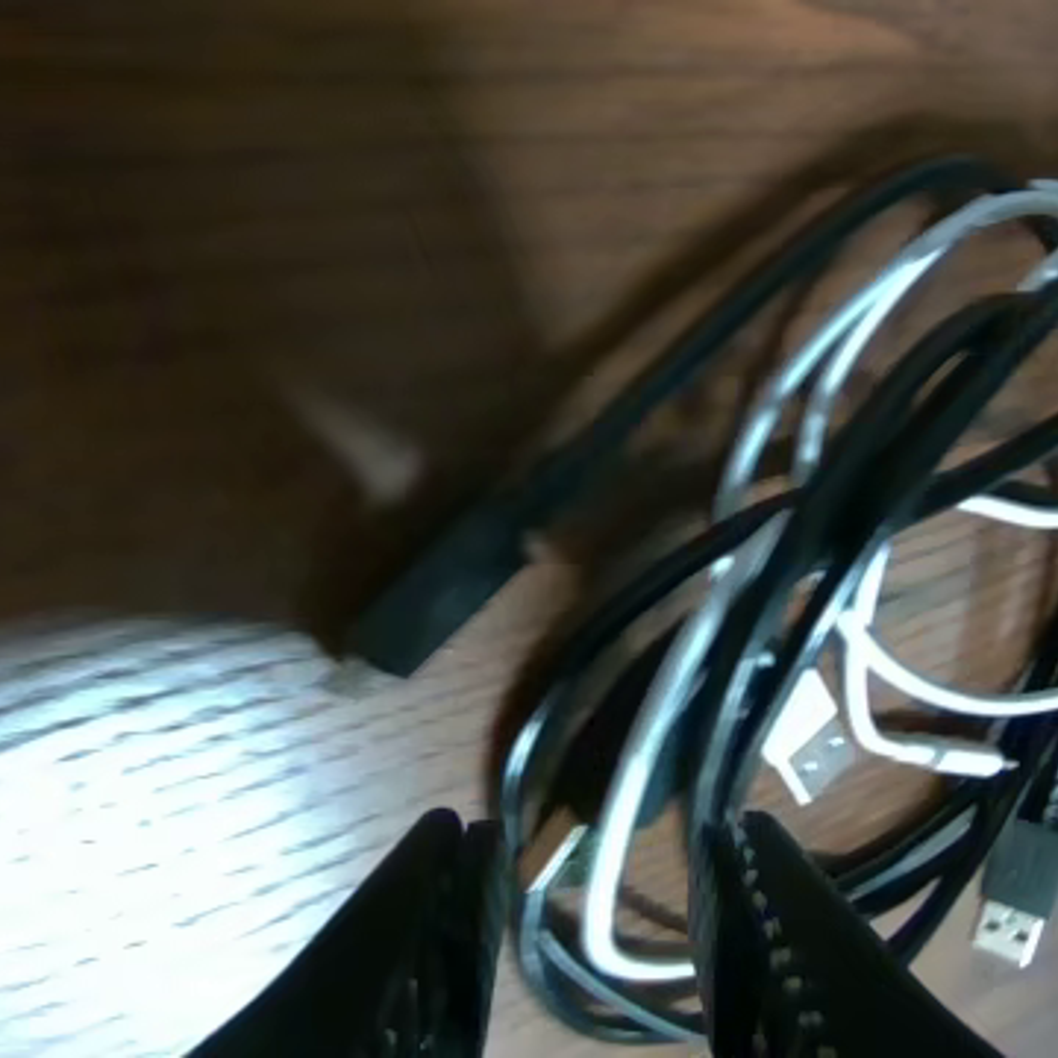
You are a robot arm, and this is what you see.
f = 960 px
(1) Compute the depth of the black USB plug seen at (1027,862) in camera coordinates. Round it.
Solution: 19 centimeters
